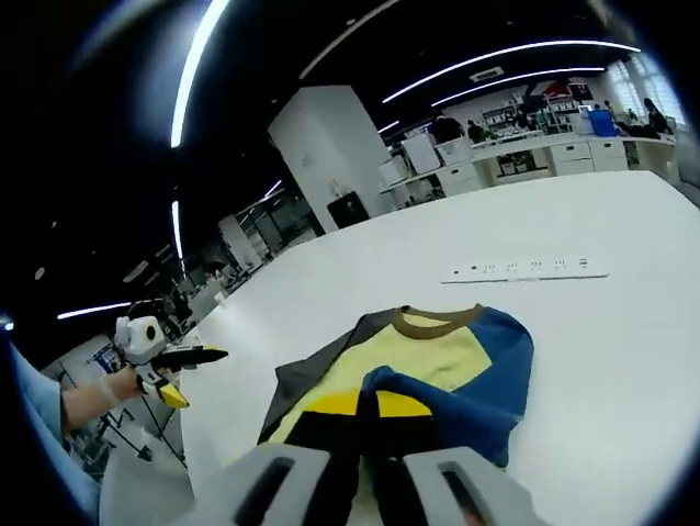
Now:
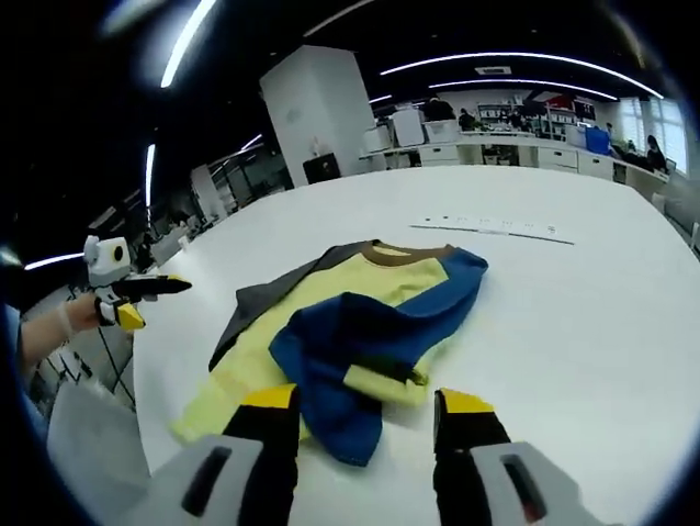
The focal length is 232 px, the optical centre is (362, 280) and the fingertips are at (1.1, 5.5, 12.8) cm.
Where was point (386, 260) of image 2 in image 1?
[418, 333]
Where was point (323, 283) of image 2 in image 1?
[360, 360]
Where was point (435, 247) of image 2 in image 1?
[465, 309]
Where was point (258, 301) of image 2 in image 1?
[298, 380]
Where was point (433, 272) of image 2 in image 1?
[468, 344]
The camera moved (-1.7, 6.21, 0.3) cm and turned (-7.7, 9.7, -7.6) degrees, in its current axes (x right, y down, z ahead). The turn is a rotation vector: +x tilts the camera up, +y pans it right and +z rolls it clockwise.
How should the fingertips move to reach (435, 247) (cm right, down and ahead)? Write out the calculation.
Match in image 1: (465, 309)
Lens distortion: too large to triangulate
Depth ≈ 32.9 cm
Right of the camera ≈ 10.7 cm
Down from the camera ≈ -4.8 cm
From the fingertips = (right, down, depth) − fingertips = (10.7, -4.8, 32.9) − (1.1, 5.5, 12.8) = (9.6, -10.3, 20.1) cm
Would closing now pinch that exact spot? no
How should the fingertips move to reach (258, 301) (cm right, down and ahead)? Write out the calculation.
Match in image 1: (298, 380)
Lens distortion: too large to triangulate
Depth ≈ 31.1 cm
Right of the camera ≈ -15.0 cm
Down from the camera ≈ 3.1 cm
From the fingertips = (right, down, depth) − fingertips = (-15.0, 3.1, 31.1) − (1.1, 5.5, 12.8) = (-16.1, -2.4, 18.3) cm
Would closing now pinch that exact spot? no
